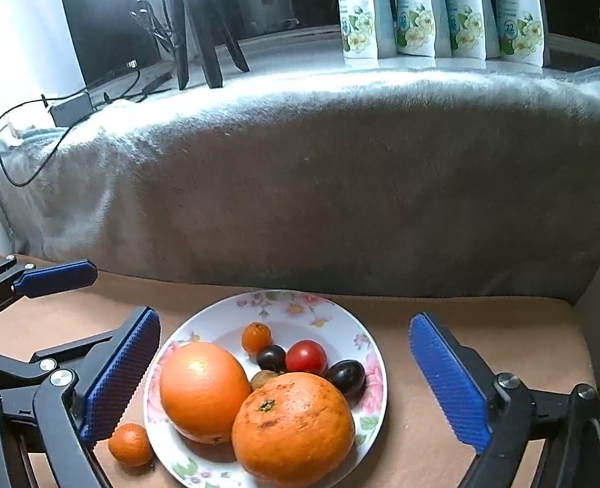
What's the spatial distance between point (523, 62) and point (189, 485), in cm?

Somewhere around 47.9 cm.

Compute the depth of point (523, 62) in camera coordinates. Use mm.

It's 247 mm away.

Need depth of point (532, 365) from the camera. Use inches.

The depth is 7.5 in.

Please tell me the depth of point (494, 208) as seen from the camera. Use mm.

The camera is 190 mm from point (494, 208).

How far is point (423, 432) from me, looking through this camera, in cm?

It's roughly 18.3 cm from the lens.

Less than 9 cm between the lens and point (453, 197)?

no

